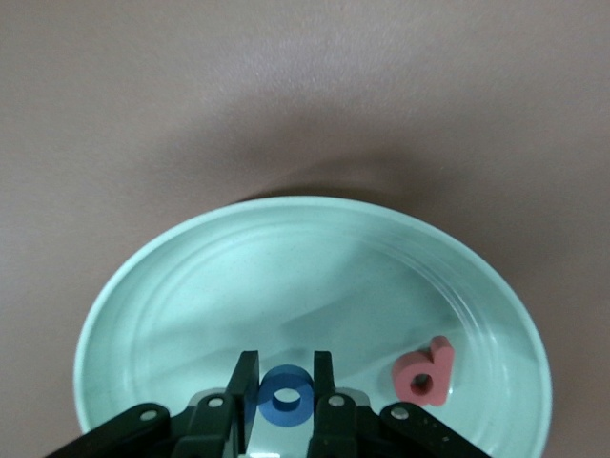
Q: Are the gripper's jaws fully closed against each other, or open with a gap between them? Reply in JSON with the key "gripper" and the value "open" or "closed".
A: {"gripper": "open"}
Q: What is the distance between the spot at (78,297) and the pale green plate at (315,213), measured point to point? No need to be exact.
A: 12 centimeters
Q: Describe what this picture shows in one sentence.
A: A black gripper has a blue ring-shaped piece between its fingers over a pale green plate, with a pink letter-shaped piece to the right, all against a plain brownish surface.
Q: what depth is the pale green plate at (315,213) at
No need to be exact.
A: 13 centimeters
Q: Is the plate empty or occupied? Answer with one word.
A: Occupied
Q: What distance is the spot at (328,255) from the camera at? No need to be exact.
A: 15 centimeters
